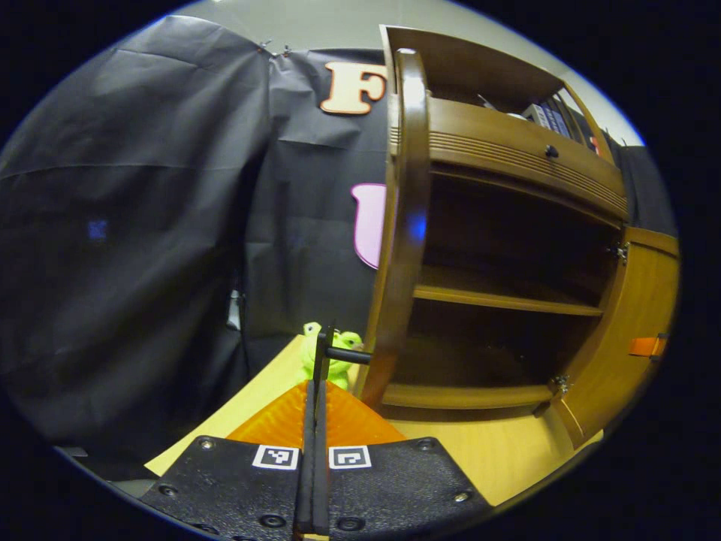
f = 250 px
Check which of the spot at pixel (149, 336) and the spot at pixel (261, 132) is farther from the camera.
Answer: spot at pixel (261, 132)
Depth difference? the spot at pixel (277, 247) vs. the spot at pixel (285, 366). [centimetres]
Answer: 10.4
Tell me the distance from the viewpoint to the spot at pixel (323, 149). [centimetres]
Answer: 67.0
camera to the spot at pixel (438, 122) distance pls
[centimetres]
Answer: 27.9
